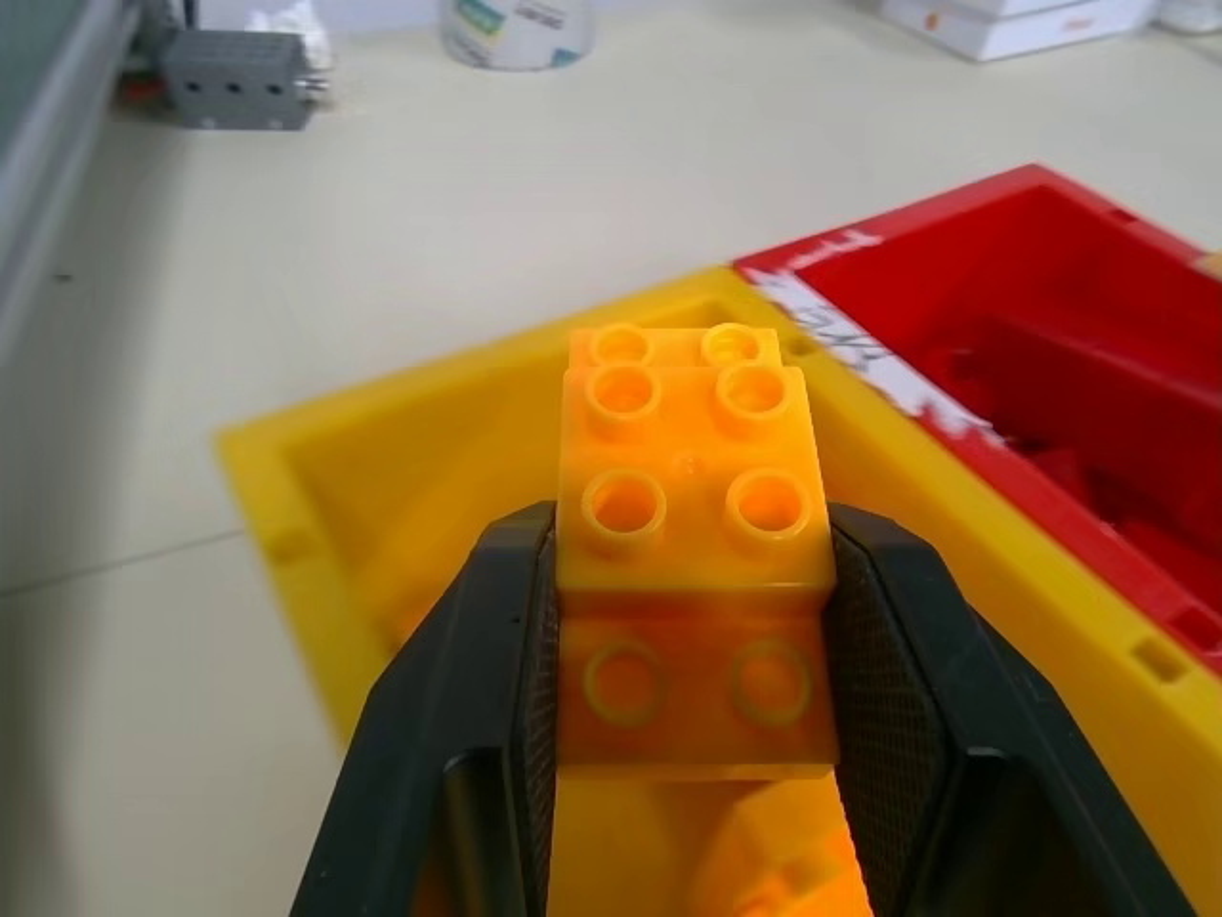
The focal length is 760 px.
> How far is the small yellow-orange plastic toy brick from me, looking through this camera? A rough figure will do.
approx. 4 in
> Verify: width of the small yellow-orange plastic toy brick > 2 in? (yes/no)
no
